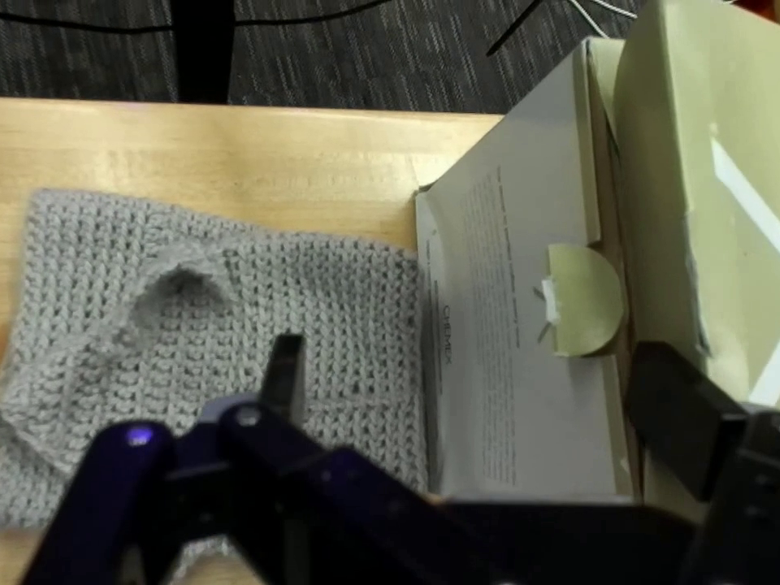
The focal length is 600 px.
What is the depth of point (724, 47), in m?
0.158
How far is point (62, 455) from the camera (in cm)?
24.5
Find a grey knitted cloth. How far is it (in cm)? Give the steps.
Pixel: (229, 325)
Edges: (4, 359), (420, 359)
Span in the image = 420 - 4 = 416 px
Physical span ~ 18.2 cm
Distance = focal length * physical span / span in the image = 600 * 18.2 / 416 = 26.2 cm
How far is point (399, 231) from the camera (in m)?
0.317
